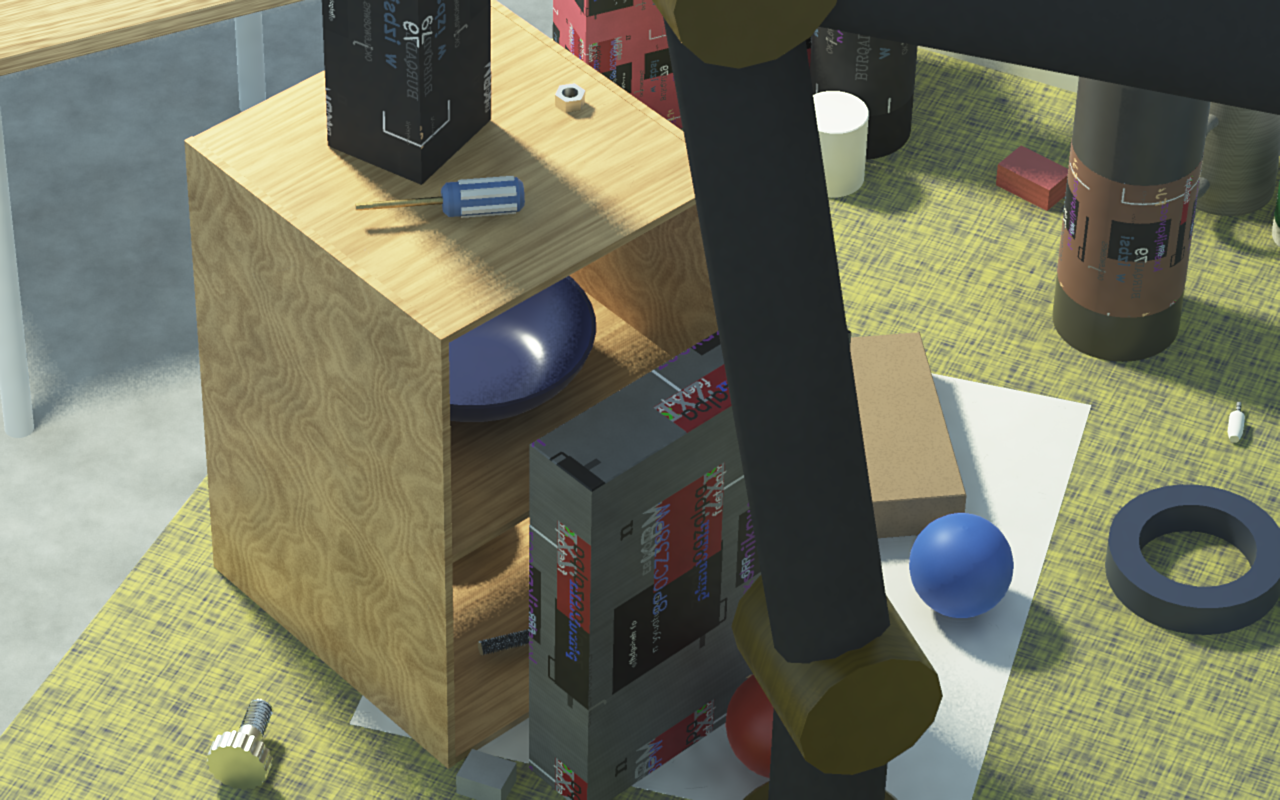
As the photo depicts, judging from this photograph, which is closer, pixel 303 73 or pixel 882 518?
pixel 882 518

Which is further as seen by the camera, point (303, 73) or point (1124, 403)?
point (303, 73)

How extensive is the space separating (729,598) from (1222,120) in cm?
62.0

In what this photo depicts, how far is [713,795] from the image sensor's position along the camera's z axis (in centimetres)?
256.5

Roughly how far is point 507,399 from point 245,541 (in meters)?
0.213

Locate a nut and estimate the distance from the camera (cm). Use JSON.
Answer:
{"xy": [570, 98], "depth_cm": 249.3}

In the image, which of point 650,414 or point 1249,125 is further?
point 1249,125

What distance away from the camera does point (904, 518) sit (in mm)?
2726

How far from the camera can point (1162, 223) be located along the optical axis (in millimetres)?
2792

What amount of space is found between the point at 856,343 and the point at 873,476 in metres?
0.131

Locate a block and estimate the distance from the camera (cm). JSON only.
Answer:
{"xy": [486, 777], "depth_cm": 255.1}

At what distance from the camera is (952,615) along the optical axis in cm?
266.1

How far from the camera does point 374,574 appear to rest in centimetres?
253.5

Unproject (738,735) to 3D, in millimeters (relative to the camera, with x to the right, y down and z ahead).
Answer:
(60, 204, 2547)

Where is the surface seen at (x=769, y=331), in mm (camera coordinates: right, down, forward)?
(67, -35, 2156)

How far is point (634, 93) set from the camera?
9.879ft

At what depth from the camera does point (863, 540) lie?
2.290 m

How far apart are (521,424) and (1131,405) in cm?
49.8

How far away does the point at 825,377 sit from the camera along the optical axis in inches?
86.21
